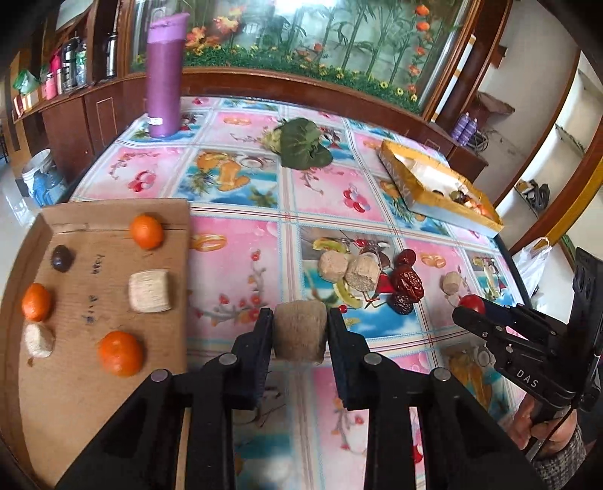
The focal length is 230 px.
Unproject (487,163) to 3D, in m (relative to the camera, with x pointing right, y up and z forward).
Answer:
(1.349, 0.649, 1.169)

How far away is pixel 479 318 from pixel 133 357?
0.261 meters

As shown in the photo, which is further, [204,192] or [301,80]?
[301,80]

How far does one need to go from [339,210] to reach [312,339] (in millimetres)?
214

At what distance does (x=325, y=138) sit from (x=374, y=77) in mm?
1030

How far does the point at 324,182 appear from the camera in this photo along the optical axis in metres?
0.318

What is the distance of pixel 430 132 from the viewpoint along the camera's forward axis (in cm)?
113.7

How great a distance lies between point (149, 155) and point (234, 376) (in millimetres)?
347

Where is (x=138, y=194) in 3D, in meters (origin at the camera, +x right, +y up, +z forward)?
(-0.196, 0.072, 0.224)

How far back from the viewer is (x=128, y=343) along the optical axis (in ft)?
0.374

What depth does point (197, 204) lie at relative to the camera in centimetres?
23.5

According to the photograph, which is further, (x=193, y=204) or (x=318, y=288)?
(x=193, y=204)

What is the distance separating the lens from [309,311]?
0.107 meters

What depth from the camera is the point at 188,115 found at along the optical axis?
0.364 metres

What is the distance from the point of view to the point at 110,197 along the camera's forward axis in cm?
21.1

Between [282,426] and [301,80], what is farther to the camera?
[301,80]

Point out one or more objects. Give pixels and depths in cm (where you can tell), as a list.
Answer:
- cardboard tray (90,377)
- dark round fruit (62,258)
- purple flask (164,75): 22.8 cm
- tan sugarcane chunk (299,332): 10.1 cm

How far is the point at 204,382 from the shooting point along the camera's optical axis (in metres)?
0.060
